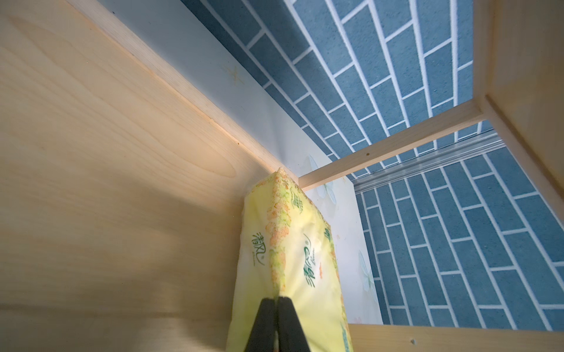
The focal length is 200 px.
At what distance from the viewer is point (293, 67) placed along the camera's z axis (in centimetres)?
31.8

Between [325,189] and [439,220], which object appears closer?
[325,189]

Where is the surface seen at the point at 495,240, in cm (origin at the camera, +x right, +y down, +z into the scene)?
(47.1, 10.3, 42.1)

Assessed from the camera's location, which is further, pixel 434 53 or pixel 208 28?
pixel 434 53

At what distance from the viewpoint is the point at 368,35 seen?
28.1 centimetres

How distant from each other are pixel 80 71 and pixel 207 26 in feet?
0.676

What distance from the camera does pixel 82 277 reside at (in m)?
0.091

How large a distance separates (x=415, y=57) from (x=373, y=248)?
0.433 meters

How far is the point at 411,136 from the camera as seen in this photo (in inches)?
7.59

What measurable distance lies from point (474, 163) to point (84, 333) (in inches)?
27.99

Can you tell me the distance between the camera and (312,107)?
391mm

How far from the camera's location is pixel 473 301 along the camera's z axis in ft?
1.353

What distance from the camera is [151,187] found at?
0.407 ft

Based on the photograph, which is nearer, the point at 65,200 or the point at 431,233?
the point at 65,200

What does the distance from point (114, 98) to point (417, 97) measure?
0.471m

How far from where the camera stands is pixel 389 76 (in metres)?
0.342

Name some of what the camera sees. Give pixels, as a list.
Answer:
- yellow-green tissue pack (293, 244)

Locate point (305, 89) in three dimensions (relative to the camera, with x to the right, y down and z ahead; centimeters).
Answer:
(5.4, -16.6, 35.5)
